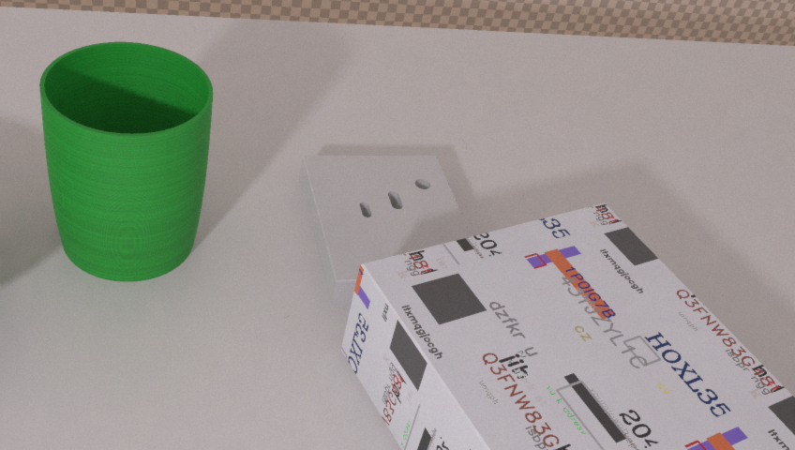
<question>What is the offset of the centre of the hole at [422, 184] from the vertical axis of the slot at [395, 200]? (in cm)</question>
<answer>2.1 cm</answer>
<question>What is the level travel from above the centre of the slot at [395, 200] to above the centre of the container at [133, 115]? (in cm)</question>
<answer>12.2 cm</answer>
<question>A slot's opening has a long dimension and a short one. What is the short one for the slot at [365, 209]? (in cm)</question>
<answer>0.4 cm</answer>
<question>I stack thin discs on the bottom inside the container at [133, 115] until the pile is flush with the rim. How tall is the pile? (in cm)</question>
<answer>7.7 cm</answer>
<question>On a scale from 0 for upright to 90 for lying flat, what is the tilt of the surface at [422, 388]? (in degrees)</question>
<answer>0°</answer>
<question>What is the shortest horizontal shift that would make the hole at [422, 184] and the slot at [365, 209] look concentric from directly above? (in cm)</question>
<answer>3.8 cm</answer>
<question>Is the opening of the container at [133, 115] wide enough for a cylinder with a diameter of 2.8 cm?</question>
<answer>yes</answer>
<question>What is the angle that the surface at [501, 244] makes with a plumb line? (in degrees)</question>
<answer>90°</answer>
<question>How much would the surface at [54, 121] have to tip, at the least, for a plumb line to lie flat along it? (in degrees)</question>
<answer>0°</answer>
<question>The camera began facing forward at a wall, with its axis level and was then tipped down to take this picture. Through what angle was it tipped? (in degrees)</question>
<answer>40°</answer>
